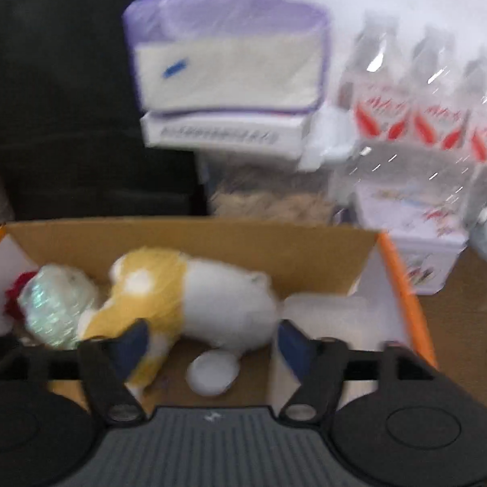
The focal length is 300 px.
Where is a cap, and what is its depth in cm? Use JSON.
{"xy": [211, 370], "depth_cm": 18.6}
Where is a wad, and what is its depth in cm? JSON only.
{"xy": [55, 305], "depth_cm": 18.3}
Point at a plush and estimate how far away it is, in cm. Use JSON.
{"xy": [197, 297], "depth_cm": 18.6}
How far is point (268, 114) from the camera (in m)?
0.143
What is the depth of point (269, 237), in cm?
19.0
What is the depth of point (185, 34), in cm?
12.1
